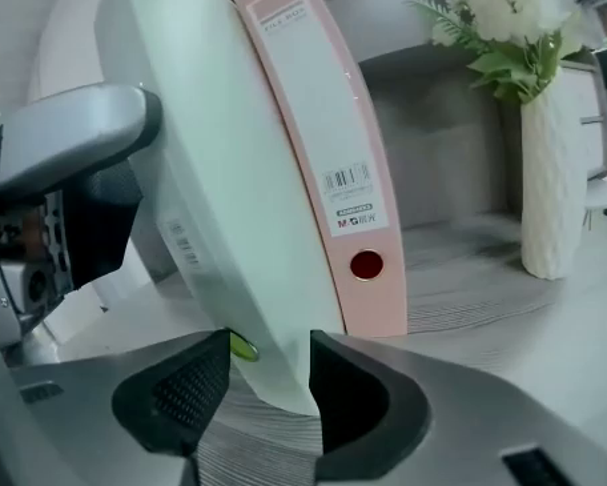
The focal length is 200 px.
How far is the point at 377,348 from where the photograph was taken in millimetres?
78

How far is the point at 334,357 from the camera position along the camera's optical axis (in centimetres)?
7.8

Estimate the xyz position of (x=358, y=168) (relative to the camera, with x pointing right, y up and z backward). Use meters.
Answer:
(0.037, 0.049, -0.129)

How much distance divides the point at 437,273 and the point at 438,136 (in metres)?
0.24

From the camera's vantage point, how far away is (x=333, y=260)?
0.526ft

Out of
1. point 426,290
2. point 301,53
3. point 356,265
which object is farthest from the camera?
point 426,290

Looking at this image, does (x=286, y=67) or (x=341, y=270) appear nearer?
(x=286, y=67)

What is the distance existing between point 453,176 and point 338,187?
32.5 centimetres

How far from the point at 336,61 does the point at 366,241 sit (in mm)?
123

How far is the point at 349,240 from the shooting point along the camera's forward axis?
15.1 centimetres

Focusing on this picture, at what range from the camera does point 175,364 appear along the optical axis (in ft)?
0.18

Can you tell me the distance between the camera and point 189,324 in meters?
0.28

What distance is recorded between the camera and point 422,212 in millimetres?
368

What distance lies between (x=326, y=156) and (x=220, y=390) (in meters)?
0.15

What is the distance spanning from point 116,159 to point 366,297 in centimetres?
18.5

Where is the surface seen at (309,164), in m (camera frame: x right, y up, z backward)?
(0.005, 0.054, -0.135)

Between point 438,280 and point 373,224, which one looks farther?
point 438,280

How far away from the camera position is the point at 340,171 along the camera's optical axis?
0.13 meters

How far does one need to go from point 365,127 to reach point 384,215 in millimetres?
59

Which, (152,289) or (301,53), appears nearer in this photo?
(301,53)

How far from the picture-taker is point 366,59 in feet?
0.59

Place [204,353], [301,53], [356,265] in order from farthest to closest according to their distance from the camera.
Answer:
[356,265] > [301,53] > [204,353]

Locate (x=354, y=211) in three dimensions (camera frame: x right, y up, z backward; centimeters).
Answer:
(3.6, 2.2, -14.1)
